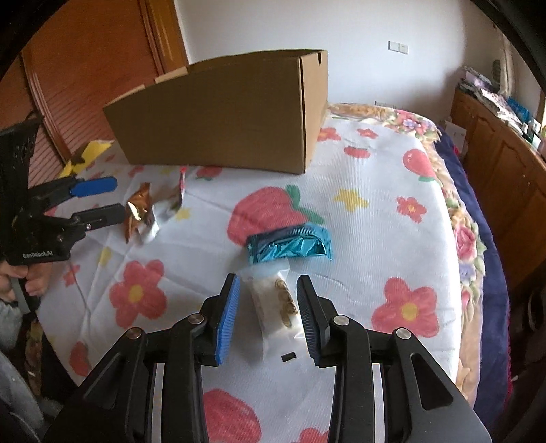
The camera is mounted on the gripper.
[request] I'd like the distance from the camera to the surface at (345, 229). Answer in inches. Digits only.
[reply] 6.6
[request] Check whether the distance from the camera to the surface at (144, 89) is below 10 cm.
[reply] no
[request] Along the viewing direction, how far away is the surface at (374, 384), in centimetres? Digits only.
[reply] 8.8
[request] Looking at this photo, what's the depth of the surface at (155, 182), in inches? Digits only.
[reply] 10.0
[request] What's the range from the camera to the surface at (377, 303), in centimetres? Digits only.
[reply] 12.4
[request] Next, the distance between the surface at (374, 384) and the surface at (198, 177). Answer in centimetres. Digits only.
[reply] 26.6
